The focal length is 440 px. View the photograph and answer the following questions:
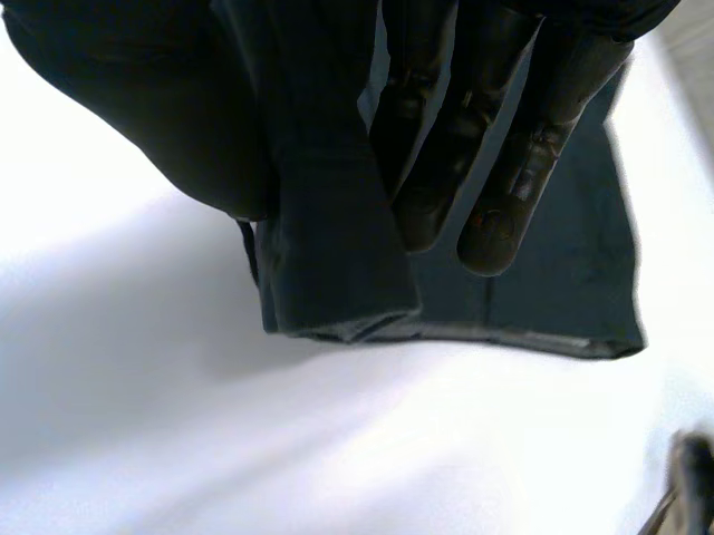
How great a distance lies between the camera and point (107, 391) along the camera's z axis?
18.3 centimetres

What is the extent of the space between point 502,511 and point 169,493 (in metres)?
0.195

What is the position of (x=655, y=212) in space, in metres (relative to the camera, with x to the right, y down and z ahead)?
(0.324, -0.055, 0.467)

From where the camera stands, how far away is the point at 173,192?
0.217 meters

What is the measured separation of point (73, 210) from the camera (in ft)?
0.636

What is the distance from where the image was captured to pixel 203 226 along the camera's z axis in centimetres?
21.9

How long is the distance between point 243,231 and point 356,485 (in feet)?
0.470

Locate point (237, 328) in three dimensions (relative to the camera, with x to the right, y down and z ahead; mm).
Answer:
(-57, 32, 215)

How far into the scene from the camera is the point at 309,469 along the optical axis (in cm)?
21.5

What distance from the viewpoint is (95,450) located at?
0.579 feet

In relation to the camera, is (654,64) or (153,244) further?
(654,64)

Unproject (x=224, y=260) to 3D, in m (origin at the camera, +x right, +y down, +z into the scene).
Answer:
(-0.064, -0.002, 0.220)

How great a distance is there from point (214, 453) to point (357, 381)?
80 mm

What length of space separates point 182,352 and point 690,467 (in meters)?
0.403

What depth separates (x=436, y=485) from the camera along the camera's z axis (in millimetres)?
248

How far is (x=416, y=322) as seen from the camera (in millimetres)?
261

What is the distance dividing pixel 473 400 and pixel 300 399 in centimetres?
11.7

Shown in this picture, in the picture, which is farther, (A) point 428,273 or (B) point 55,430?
(A) point 428,273

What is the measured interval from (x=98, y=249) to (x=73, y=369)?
0.173ft

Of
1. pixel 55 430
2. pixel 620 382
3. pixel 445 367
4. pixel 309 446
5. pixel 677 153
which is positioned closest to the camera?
pixel 55 430

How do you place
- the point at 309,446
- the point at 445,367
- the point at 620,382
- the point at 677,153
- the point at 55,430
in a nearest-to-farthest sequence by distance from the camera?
1. the point at 55,430
2. the point at 309,446
3. the point at 445,367
4. the point at 620,382
5. the point at 677,153

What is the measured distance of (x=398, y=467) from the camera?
239 millimetres

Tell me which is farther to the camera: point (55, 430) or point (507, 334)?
point (507, 334)
